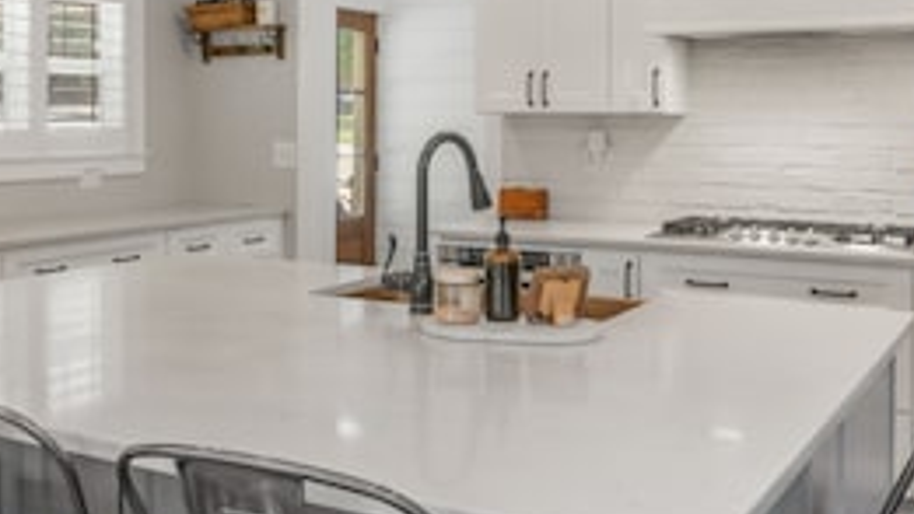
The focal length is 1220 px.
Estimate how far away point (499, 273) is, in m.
2.41
